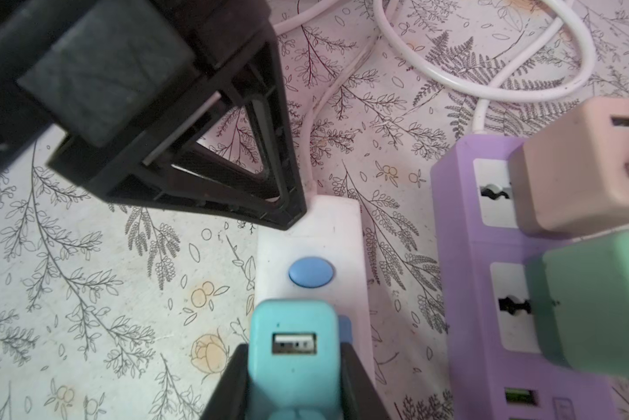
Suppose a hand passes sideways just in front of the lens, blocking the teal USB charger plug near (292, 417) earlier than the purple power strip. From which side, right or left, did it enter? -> left
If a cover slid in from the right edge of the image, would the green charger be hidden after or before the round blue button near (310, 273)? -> before
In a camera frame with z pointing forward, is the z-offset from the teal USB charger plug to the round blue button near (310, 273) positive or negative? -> positive
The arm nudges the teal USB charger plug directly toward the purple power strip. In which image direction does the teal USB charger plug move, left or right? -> right
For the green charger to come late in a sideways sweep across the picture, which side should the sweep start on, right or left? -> left
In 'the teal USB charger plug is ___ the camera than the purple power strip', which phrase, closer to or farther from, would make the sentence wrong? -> farther from
